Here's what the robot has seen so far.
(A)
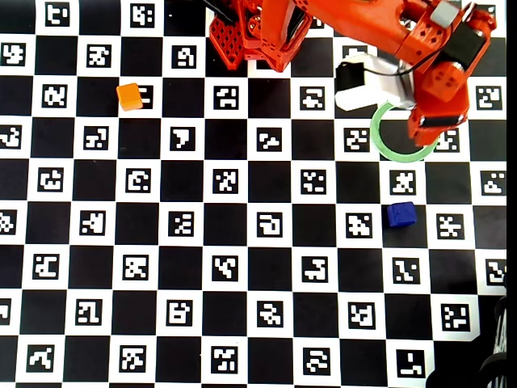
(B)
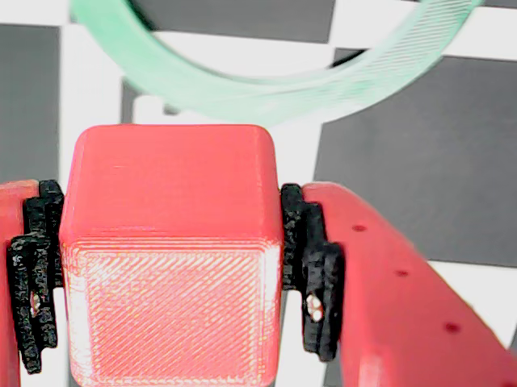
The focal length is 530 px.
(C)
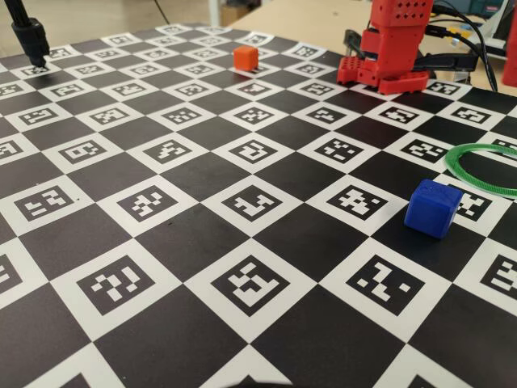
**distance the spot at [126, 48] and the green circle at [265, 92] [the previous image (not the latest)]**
around 3.2 cm

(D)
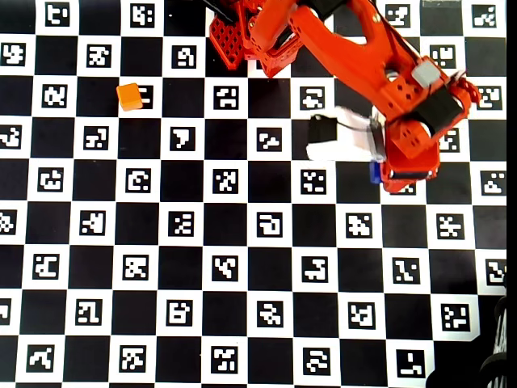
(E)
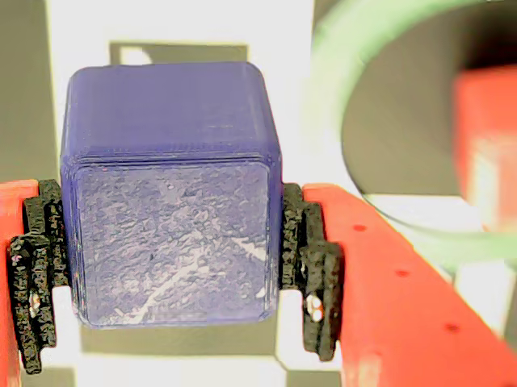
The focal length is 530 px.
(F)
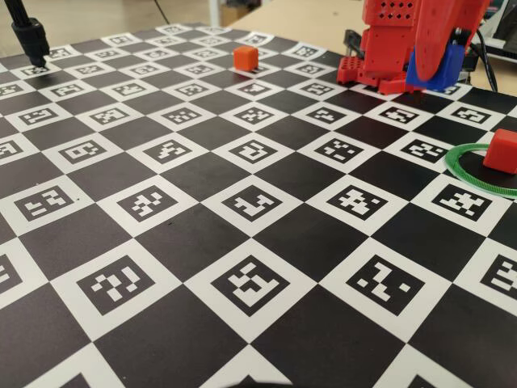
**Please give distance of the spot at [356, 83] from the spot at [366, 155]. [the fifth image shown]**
around 2.0 cm

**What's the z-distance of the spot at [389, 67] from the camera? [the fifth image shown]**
around 12.9 cm

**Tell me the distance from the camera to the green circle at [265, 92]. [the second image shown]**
around 11.8 cm

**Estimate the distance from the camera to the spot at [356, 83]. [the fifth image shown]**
around 13.0 cm

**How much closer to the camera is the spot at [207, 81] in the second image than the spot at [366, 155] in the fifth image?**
2.2 cm

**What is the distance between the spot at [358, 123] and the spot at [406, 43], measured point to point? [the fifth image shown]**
around 2.3 cm

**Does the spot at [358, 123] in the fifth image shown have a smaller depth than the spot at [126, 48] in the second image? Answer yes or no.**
no

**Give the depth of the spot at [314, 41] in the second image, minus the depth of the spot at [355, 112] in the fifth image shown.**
-2.1 cm

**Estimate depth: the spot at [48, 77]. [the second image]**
around 11.6 cm

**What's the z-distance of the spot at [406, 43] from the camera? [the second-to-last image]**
around 12.7 cm

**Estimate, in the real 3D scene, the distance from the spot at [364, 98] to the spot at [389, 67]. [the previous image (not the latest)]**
around 1.0 cm

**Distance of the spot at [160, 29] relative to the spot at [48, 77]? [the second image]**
around 2.9 cm

